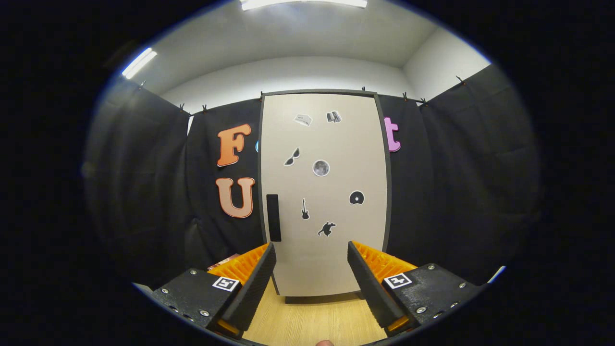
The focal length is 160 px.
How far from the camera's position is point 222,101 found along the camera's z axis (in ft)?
3.31

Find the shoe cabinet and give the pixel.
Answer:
(337, 144)

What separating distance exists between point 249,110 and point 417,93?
158.8cm

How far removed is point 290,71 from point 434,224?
1.85 meters

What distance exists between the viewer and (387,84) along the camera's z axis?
1.15m

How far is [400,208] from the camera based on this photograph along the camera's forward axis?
0.98 metres

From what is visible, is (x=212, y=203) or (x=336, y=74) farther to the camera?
(x=336, y=74)

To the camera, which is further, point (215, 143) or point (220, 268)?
point (215, 143)

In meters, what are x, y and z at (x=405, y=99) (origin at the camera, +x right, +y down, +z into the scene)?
(0.803, -0.784, 1.009)

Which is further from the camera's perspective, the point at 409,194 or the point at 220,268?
the point at 409,194

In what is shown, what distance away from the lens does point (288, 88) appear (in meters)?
1.08

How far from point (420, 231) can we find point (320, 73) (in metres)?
1.76

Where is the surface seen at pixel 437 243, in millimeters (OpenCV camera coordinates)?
(889, 522, 757)

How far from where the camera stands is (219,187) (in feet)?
3.12

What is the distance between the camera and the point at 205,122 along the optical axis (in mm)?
967

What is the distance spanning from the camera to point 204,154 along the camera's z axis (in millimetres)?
956

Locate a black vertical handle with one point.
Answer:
(274,217)

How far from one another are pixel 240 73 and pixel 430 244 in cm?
232.7

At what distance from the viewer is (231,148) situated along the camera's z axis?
95.8 centimetres
